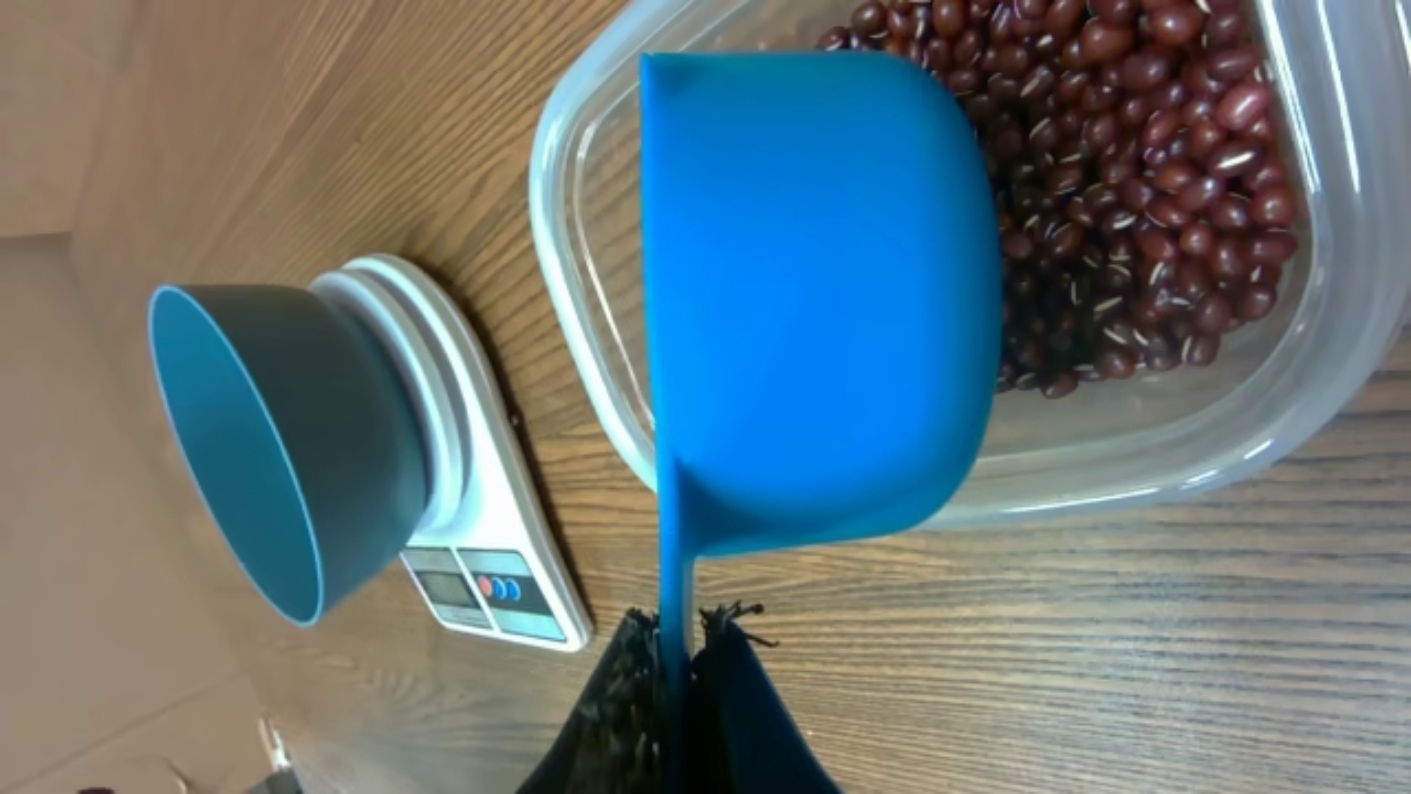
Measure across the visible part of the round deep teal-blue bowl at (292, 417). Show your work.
Actual span ≈ 14.1 cm
Edge pixels: (224, 285), (370, 576)
Span in pixels = √((370 - 224)² + (576 - 285)²) = 326 px
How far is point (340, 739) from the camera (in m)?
0.76
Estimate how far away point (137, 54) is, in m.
0.54
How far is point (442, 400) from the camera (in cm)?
32.6
